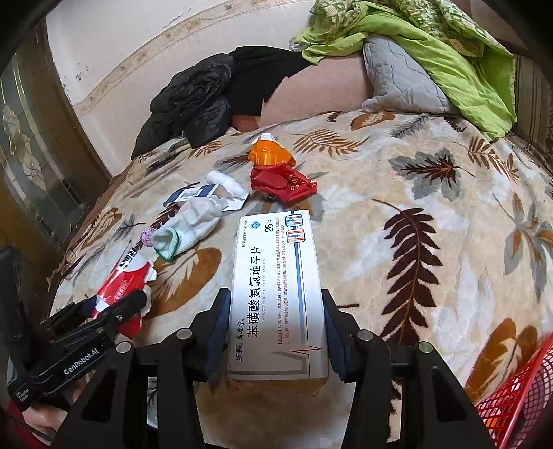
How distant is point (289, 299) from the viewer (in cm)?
10.3

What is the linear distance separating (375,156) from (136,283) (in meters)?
0.355

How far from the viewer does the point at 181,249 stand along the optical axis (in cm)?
25.5

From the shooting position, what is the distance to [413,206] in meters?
0.202

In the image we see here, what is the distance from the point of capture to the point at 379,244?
0.602 feet

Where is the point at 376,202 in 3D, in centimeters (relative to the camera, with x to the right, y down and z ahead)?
(12.1, -4.3, 22.6)

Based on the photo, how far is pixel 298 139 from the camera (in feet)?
1.380

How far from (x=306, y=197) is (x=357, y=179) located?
77 mm

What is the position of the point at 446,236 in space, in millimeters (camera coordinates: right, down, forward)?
(173, -3, 160)

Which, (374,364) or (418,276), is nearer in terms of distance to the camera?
(374,364)

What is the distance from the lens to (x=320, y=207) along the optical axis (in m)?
0.252

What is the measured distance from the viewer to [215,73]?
1.668 feet

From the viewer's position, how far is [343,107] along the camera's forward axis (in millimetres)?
551

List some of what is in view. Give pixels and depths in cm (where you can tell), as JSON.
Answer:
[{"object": "red mesh basket", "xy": [518, 390]}, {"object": "white amlodipine tablet box", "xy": [276, 294], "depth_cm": 10.5}]

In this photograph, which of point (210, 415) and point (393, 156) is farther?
point (393, 156)

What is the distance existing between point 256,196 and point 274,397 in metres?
0.253

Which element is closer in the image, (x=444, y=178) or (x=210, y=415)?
(x=210, y=415)

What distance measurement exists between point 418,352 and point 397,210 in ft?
0.604
